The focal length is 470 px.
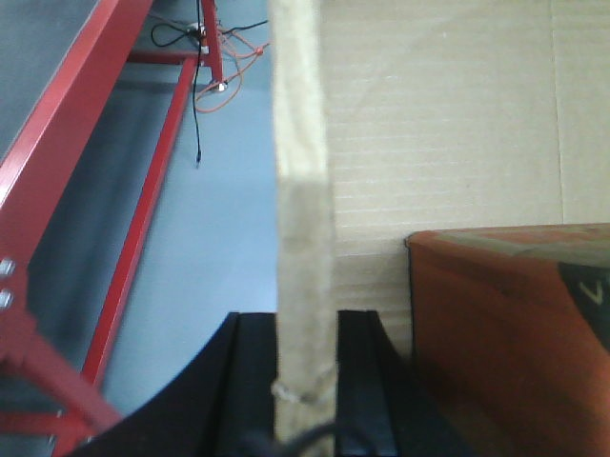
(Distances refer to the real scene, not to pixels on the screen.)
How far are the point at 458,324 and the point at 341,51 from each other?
153mm

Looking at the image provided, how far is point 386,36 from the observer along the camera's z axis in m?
0.256

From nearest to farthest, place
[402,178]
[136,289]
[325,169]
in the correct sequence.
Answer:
[325,169] → [402,178] → [136,289]

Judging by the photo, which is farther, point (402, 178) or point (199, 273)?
point (199, 273)

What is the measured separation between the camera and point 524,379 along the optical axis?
153mm

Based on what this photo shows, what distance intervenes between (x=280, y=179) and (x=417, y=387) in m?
0.045

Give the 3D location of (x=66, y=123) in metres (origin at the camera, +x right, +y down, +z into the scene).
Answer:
(-0.334, -0.123, 0.699)

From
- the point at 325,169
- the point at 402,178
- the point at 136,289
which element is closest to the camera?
the point at 325,169

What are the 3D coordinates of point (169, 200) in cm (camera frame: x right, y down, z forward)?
(-28.3, -1.4, 107.5)

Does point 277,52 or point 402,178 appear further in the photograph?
point 402,178

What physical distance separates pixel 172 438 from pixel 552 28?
28.3cm

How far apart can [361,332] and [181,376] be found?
3.9 centimetres

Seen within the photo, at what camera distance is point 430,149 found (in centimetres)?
25.2

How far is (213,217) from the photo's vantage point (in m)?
1.073

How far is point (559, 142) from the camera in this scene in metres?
0.258

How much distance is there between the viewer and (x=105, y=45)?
0.791 metres

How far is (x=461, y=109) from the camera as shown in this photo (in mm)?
254

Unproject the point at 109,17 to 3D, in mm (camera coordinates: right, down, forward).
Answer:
(-310, -319, 801)

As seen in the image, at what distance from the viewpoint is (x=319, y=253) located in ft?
0.238

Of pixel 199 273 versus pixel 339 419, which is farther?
pixel 199 273

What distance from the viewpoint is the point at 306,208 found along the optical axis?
0.072 metres
